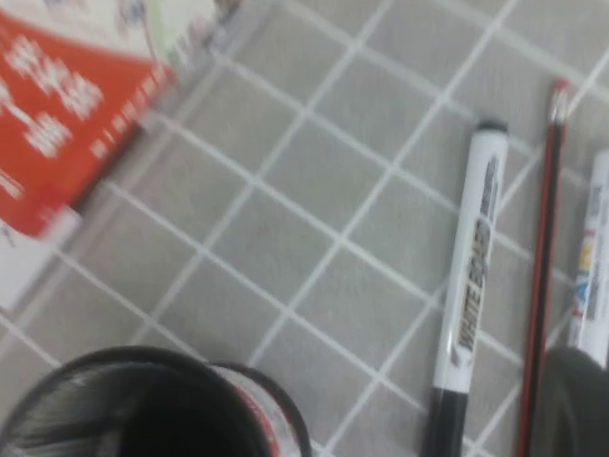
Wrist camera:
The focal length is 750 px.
Is the gap between the camera and the spot at pixel 488,246 smaller than 24 centimetres?

no

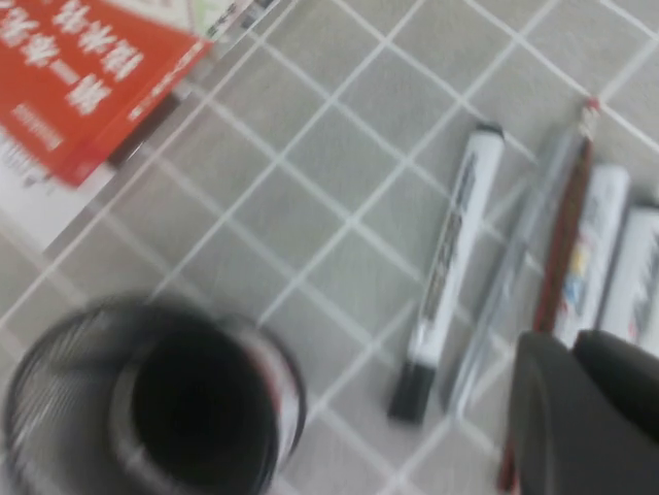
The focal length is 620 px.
Is the gap between the camera and the spot at pixel 495,188 smaller than 21 centimetres?

no

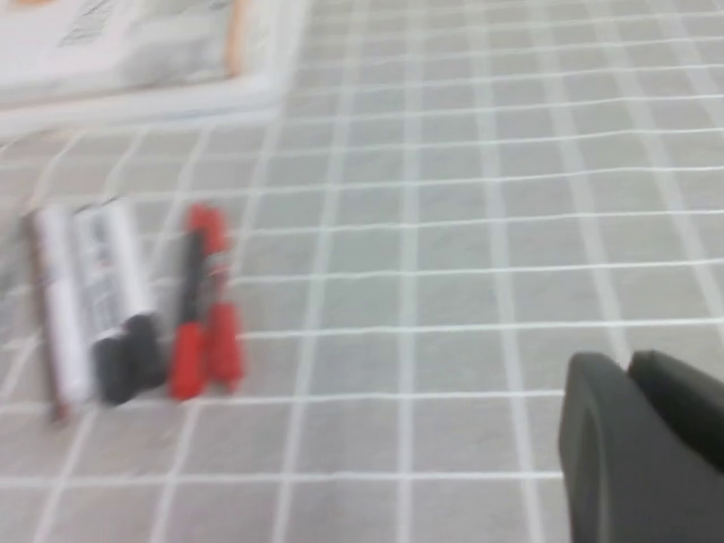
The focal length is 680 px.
Is the gap between the camera and the spot at pixel 460,72 smaller than 100 centimetres?

yes

